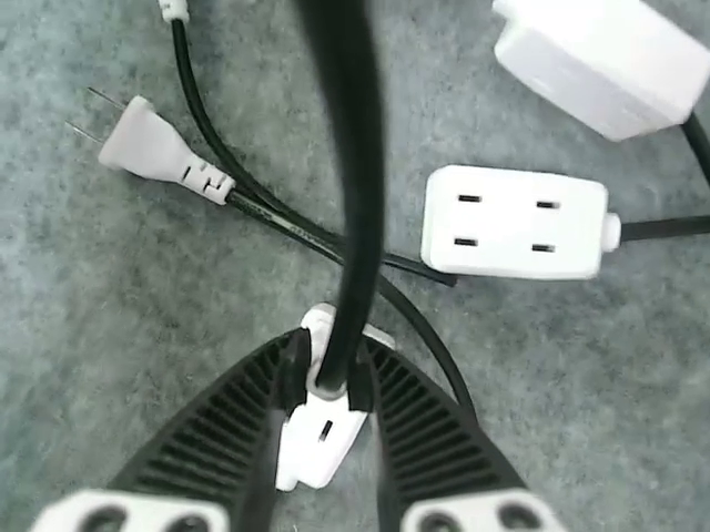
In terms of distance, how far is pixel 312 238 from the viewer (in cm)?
15.9

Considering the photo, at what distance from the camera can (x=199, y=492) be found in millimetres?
80

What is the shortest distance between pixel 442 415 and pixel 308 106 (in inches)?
4.20

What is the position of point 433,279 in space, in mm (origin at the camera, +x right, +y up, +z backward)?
(26, -6, -158)

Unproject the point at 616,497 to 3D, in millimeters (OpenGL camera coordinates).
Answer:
(87, -77, -165)

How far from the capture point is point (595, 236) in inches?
5.46

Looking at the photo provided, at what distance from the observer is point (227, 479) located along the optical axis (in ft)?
0.27

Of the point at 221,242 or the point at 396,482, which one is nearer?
the point at 396,482

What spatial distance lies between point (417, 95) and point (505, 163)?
1.35 inches

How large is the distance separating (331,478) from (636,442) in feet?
0.32

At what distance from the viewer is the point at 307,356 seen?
123mm

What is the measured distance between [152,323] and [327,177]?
0.08 m

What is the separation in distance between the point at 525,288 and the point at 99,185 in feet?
0.47

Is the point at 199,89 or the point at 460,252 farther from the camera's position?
the point at 199,89

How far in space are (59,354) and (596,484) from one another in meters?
0.19

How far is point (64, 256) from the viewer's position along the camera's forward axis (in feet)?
0.56

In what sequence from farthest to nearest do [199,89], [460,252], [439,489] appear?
[199,89] → [460,252] → [439,489]

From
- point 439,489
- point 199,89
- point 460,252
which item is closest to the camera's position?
point 439,489

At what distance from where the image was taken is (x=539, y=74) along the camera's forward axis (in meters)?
0.14

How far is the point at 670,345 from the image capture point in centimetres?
15.9

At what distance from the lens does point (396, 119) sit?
0.520 ft

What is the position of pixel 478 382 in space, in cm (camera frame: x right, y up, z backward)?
(4.2, -4.0, -16.5)

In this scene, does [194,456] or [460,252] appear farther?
[460,252]
